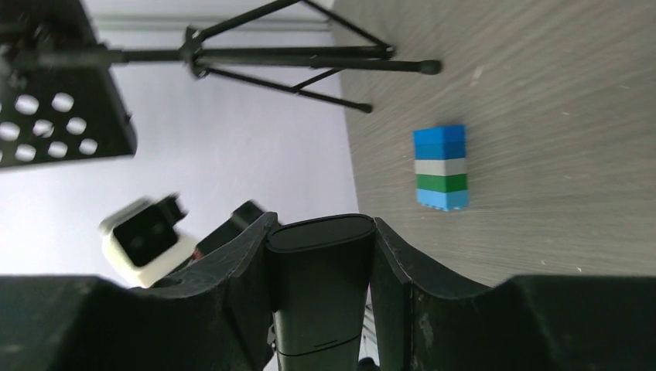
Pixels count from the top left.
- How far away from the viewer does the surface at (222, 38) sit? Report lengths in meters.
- 0.801 m
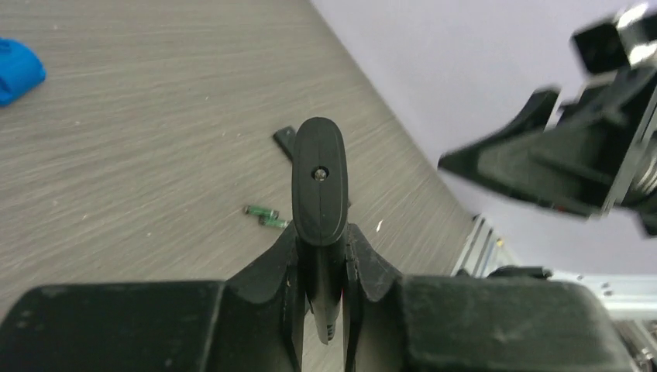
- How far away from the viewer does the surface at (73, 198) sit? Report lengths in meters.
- 0.294 m
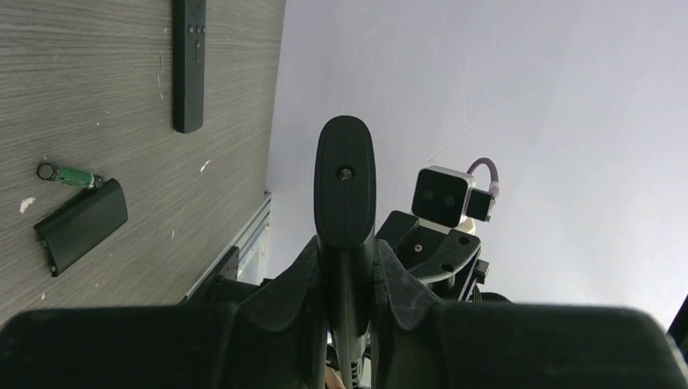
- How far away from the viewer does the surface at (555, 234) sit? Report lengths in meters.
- 0.773 m
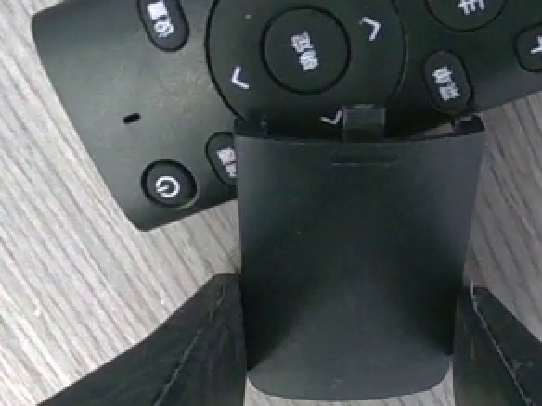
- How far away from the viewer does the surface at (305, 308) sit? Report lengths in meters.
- 0.137 m
